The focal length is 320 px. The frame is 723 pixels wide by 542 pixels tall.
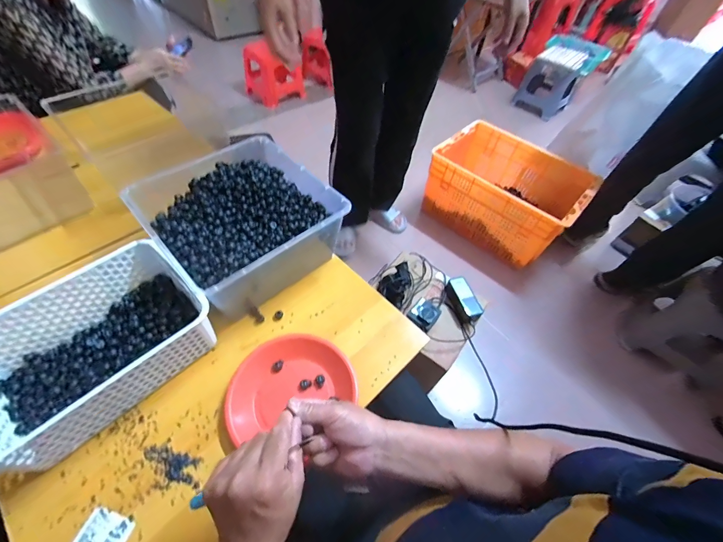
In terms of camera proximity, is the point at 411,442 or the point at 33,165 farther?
the point at 33,165

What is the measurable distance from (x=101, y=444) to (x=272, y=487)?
34.6cm

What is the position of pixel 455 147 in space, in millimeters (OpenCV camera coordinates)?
(473, -616, 1586)

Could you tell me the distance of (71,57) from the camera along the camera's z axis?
1028mm

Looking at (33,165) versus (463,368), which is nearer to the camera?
(33,165)

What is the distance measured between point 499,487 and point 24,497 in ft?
1.964

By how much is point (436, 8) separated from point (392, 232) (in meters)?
0.762

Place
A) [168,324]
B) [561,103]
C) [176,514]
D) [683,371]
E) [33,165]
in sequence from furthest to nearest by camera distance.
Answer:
1. [561,103]
2. [683,371]
3. [33,165]
4. [168,324]
5. [176,514]

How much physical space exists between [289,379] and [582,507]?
0.401 m

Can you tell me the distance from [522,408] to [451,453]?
0.926 m

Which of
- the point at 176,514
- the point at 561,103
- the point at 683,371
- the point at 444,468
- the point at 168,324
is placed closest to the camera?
the point at 444,468

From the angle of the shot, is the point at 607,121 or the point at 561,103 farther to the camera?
the point at 561,103

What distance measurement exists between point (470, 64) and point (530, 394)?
206.9 centimetres

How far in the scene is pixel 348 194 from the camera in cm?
131.8

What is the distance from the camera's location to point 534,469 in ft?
1.220

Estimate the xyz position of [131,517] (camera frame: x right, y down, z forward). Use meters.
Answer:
(-0.297, 0.318, 0.409)

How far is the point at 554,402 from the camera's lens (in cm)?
108.8

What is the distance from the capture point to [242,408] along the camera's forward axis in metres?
0.477

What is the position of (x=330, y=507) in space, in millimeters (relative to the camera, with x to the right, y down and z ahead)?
(-55, 419, 561)

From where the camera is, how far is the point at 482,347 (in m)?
1.201

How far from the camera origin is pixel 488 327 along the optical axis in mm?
1186

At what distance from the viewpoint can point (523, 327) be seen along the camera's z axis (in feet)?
3.926

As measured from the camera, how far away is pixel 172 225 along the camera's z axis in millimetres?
567
